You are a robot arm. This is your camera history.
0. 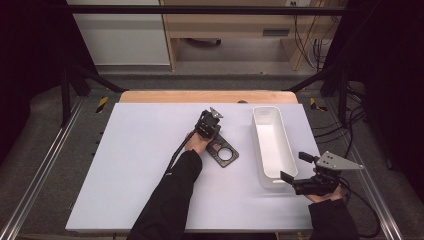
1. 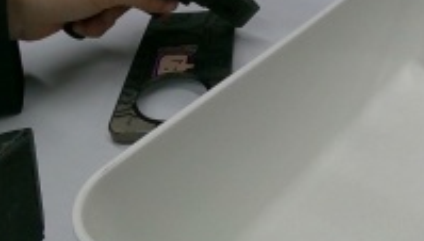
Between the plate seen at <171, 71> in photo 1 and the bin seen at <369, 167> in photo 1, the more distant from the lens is the plate.
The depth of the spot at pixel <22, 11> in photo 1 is 0.326 m.
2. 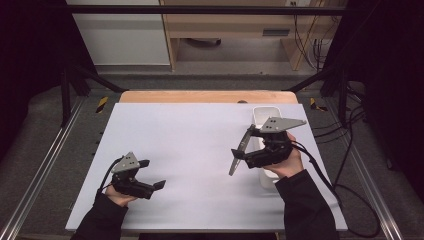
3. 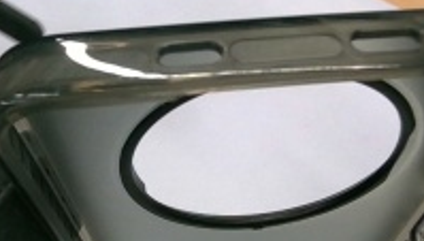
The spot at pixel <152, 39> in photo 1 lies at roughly 0.385 m from the camera.
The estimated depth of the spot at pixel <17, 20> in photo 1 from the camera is 0.329 m.
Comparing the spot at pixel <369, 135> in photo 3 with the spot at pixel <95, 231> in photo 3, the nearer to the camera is the spot at pixel <95, 231> in photo 3.
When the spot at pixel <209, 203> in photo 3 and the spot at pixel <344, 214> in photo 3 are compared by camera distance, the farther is the spot at pixel <209, 203> in photo 3.
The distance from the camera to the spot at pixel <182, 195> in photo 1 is 0.185 m.
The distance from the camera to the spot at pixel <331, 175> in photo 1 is 0.260 m.
